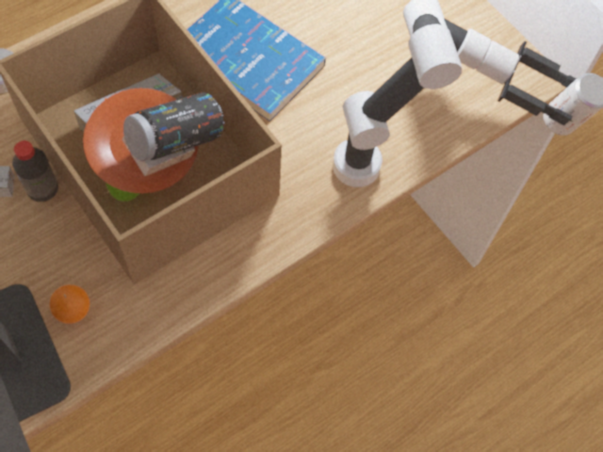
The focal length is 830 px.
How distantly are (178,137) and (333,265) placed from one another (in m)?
1.134

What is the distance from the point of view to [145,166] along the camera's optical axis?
53.18 inches

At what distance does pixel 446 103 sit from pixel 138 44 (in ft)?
1.947

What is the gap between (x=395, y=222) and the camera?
2451 millimetres

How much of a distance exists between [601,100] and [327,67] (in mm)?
511

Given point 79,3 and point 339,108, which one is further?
point 79,3

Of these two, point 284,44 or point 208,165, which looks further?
point 284,44

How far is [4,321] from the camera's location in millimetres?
1341

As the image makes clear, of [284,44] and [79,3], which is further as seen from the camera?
[79,3]

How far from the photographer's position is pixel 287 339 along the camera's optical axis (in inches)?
89.55

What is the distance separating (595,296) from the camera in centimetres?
237.4

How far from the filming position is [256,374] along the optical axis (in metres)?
2.227

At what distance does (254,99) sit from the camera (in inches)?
60.52

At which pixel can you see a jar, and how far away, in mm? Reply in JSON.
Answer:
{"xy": [172, 127], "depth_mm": 1302}

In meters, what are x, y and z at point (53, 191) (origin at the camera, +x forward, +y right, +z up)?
(1.446, -0.433, 0.060)

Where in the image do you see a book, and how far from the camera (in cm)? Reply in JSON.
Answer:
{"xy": [256, 56], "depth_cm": 158.2}

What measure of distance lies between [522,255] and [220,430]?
3.283 ft

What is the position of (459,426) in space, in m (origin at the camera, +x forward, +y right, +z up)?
(2.189, 0.417, -0.529)

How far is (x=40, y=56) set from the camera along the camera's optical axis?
4.648 ft
